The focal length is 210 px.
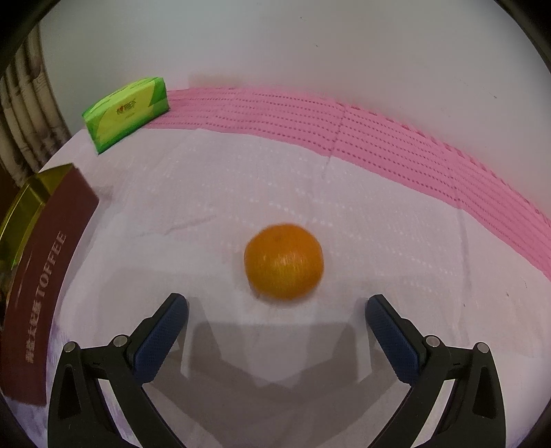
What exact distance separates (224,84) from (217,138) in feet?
0.61

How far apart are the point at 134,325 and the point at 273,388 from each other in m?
0.09

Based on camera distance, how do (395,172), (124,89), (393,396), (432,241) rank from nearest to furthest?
(393,396) → (432,241) → (395,172) → (124,89)

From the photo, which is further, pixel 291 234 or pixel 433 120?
pixel 433 120

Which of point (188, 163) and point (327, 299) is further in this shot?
point (188, 163)

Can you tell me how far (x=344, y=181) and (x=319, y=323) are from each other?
114 mm

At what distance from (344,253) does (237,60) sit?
0.33m

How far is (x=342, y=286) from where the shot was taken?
0.384ft

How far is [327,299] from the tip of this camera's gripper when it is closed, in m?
0.03

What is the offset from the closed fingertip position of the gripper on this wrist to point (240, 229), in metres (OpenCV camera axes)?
(-0.025, -0.039, 0.009)

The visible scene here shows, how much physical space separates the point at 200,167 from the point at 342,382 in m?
0.19

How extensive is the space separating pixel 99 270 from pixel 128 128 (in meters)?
0.22

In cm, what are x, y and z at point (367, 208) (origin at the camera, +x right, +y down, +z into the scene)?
(6.9, -1.9, 15.0)

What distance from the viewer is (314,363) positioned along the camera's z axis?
0.307 feet

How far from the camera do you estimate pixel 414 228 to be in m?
0.14

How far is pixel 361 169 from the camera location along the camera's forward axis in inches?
6.91

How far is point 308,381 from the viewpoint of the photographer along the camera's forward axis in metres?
0.09

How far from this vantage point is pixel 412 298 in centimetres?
11.1

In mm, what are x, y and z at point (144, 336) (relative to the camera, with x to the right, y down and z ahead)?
(-53, 41, 66)

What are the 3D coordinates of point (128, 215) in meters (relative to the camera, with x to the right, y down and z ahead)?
(-0.122, -0.015, 0.145)

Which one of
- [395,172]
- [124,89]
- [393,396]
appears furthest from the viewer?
[124,89]

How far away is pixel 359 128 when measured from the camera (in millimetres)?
216

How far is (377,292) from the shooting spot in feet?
0.38

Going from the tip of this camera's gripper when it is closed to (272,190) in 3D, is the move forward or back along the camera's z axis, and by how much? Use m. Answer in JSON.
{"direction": "forward", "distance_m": 0.029}

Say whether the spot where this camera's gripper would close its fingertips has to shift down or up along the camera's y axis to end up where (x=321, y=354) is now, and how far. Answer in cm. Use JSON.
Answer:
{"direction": "down", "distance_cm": 2.6}

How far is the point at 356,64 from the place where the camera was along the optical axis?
203mm

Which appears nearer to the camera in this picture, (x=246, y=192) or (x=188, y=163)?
(x=246, y=192)
